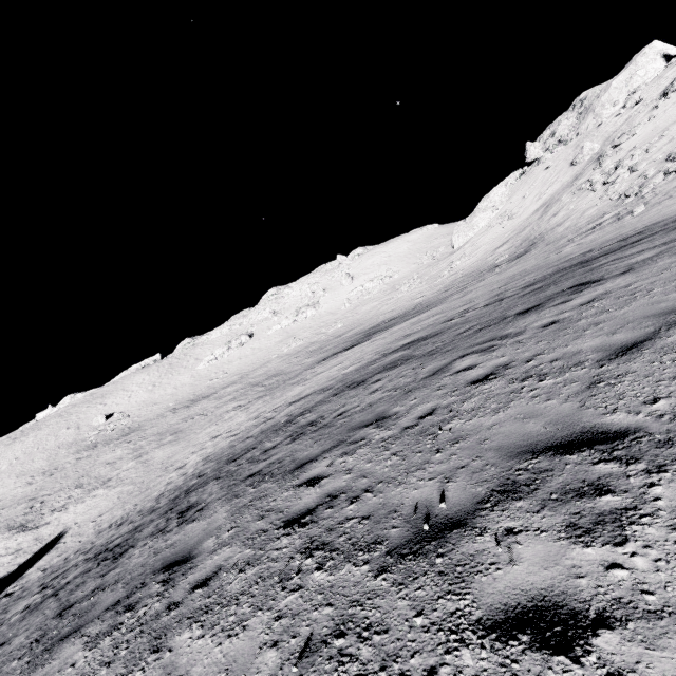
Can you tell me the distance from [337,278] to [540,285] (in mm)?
65181

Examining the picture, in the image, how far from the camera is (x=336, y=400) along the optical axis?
38.6ft

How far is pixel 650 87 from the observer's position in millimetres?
39000

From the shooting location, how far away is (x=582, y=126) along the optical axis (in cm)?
4719

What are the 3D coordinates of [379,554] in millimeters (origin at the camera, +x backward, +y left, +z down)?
(-3195, -394, 2042)

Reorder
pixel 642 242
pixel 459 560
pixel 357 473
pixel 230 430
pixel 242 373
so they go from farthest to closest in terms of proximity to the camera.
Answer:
pixel 242 373, pixel 230 430, pixel 642 242, pixel 357 473, pixel 459 560

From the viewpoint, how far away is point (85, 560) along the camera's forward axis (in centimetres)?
1264

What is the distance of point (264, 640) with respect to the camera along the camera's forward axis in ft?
9.32

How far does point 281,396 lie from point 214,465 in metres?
9.86

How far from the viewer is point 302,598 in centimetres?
311

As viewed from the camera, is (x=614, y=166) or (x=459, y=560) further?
(x=614, y=166)

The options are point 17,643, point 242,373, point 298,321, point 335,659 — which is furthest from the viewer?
point 298,321

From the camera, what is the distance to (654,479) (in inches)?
103

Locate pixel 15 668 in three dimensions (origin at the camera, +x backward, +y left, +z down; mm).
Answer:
(-5000, 4773, 4883)

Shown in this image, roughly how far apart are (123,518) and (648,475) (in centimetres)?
2337

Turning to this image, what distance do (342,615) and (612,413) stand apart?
131 inches

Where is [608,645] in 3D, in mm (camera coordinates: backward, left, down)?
(-1784, -1430, 1625)

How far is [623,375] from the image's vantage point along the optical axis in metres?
4.22

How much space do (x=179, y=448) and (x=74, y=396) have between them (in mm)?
65439

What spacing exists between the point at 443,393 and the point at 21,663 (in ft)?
26.0

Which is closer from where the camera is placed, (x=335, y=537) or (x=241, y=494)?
(x=335, y=537)

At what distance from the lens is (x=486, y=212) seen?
189 ft

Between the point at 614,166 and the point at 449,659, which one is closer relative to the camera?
the point at 449,659
